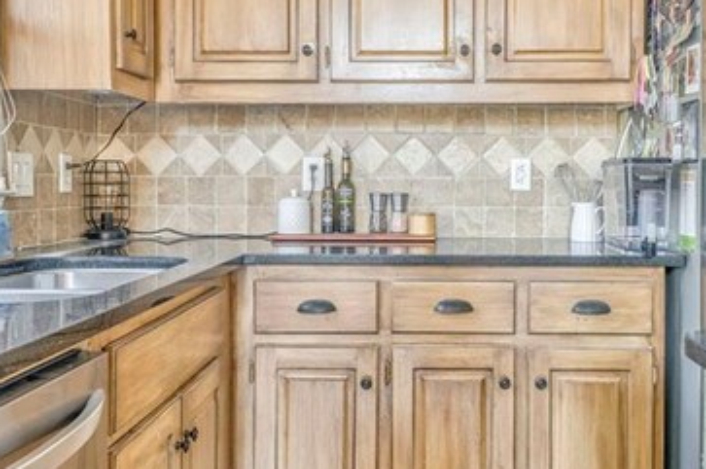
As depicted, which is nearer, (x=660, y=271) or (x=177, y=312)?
(x=177, y=312)

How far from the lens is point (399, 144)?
2.67m

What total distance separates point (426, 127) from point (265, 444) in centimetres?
117

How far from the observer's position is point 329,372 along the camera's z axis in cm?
213

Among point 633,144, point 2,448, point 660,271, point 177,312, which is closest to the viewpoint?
point 2,448

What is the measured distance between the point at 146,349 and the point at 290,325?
658 millimetres

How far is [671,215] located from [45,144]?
73.4 inches

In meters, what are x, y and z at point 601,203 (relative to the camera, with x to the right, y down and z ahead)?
(0.86, -0.11, 2.58)

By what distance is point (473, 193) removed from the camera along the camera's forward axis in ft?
8.73

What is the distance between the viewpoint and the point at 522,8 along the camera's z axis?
228 centimetres

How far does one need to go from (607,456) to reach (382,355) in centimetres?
67

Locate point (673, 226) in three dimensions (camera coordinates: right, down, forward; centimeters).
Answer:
(90, -2, 210)

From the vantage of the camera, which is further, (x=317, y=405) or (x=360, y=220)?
(x=360, y=220)

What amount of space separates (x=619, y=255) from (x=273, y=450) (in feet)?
3.54

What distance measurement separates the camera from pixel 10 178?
2225 mm

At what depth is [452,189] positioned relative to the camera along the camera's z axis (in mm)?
2666

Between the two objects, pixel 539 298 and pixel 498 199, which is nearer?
pixel 539 298

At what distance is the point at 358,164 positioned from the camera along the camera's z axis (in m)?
2.69

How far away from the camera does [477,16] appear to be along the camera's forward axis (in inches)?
90.7

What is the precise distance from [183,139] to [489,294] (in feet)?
4.18

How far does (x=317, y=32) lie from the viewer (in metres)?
2.36

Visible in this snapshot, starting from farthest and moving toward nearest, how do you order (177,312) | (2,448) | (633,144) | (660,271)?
1. (633,144)
2. (660,271)
3. (177,312)
4. (2,448)

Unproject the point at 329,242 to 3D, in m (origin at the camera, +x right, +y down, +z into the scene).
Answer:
(-0.07, 0.02, 2.53)
